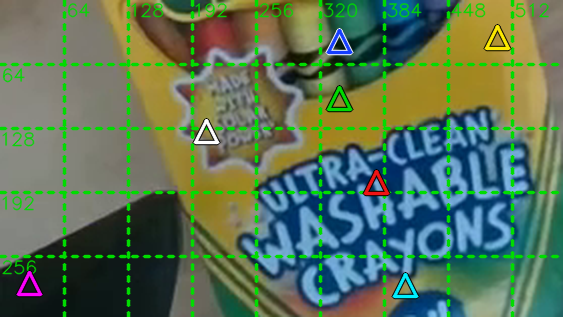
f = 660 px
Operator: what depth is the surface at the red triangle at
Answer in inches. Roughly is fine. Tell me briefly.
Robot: Somewhere near 5 inches.
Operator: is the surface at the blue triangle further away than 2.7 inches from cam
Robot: Yes
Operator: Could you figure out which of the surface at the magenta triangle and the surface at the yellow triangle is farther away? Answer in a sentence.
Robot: The surface at the yellow triangle sits farther back.
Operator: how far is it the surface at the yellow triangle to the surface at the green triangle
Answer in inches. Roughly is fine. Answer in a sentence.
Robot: I'd say 1 inch.
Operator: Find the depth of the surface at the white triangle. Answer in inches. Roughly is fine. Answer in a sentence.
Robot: I'd estimate 5 inches.
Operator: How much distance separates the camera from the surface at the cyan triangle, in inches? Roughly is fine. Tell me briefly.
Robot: Looks like 5 inches.
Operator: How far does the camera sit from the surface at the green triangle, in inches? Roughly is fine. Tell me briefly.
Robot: Looks like 4 inches.
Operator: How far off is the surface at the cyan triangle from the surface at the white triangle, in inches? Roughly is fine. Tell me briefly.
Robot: ~2 inches
